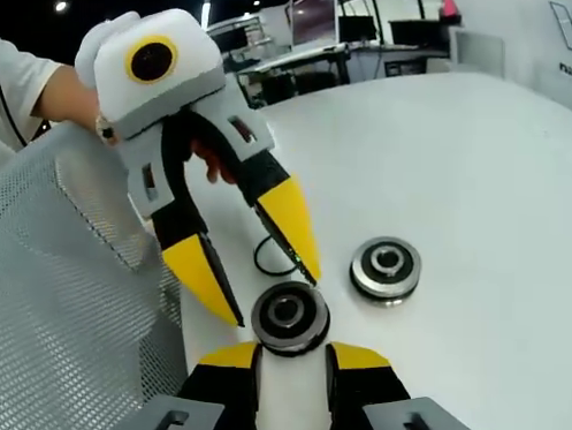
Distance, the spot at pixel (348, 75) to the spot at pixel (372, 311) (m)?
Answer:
0.831
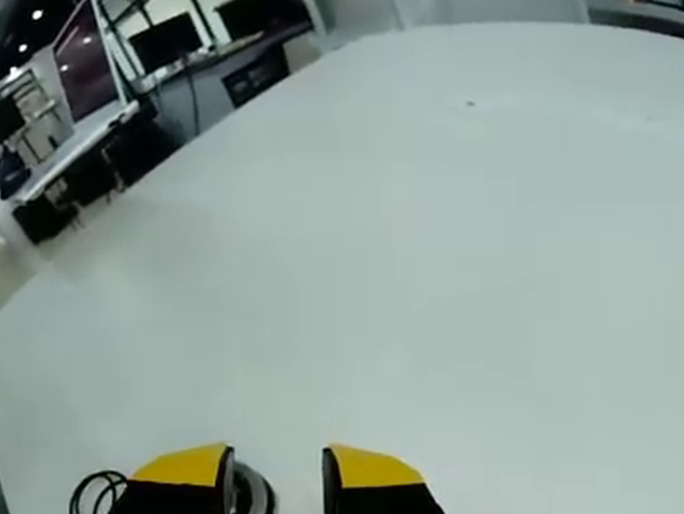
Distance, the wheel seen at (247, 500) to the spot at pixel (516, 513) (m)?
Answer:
0.114
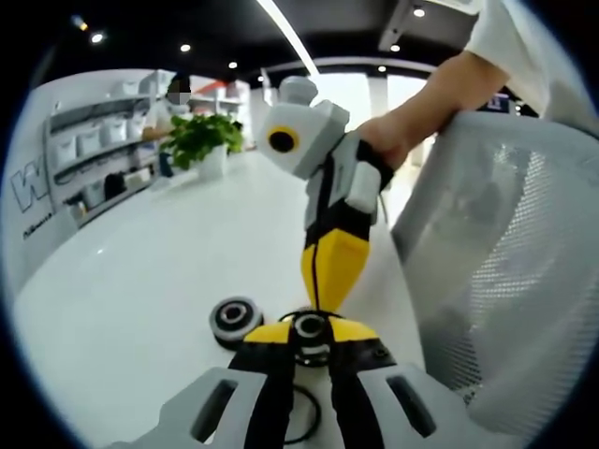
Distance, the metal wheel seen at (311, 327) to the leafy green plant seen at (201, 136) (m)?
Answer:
0.760
